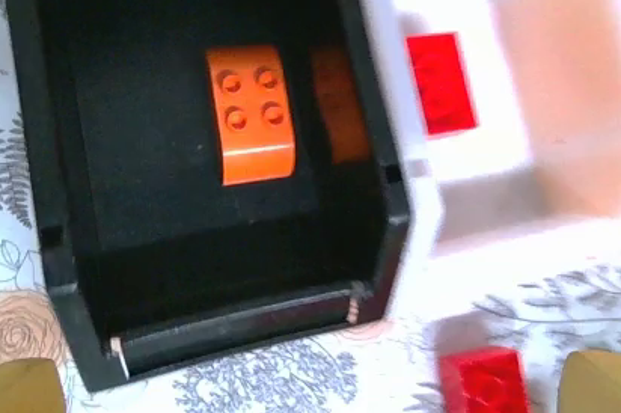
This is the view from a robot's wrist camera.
**Question:** If a text caption were centered exactly between the orange lego located at column 253, row 116 and the red lego located at column 434, row 53, on which side of the caption would the red lego located at column 434, row 53 be: right or left?
Options: right | left
**Answer:** right

**Question:** A curtain drawn sideways across the camera's view hides the orange lego located at column 253, row 116 sooner than the red lego located at column 434, row 53. Was it drawn from the right or left?
Options: right | left
**Answer:** left

